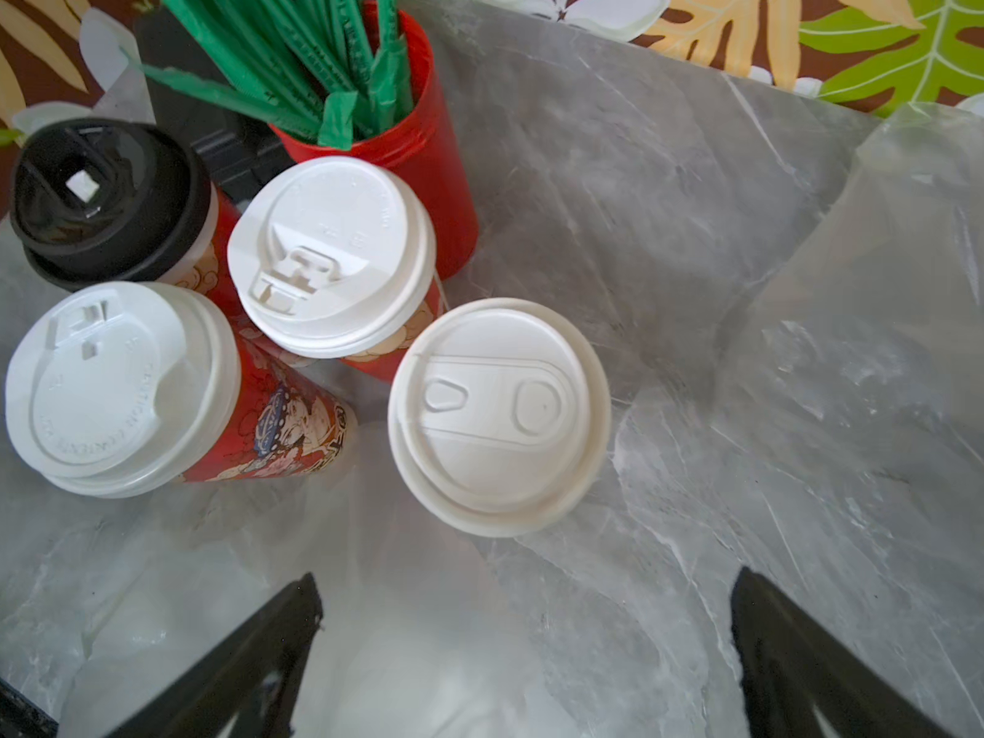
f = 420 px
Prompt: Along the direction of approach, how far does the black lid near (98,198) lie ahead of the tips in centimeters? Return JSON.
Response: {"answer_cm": 13.9}

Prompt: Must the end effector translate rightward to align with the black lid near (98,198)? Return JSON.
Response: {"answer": false}

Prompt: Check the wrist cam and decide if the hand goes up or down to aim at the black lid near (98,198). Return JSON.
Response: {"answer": "up"}

